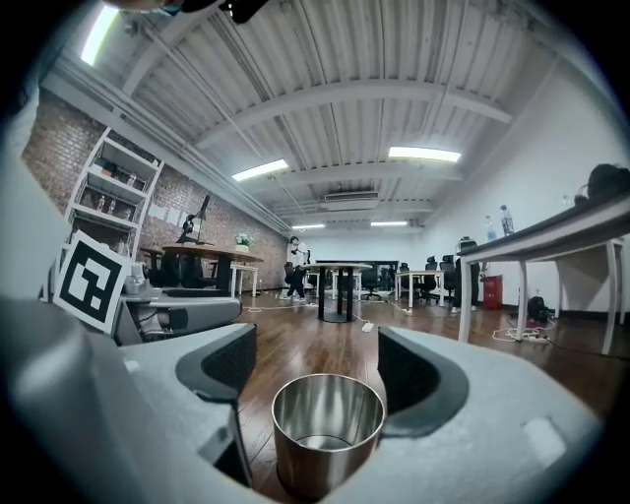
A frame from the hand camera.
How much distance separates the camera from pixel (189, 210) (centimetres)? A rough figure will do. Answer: 236 centimetres.
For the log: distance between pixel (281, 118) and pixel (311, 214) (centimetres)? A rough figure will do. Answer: 303 centimetres.
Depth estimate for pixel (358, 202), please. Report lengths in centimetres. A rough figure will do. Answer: 387 centimetres.
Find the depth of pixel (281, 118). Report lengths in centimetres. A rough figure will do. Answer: 189 centimetres.
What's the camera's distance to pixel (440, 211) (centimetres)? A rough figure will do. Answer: 352 centimetres.
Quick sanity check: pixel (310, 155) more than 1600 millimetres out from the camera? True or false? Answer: True.
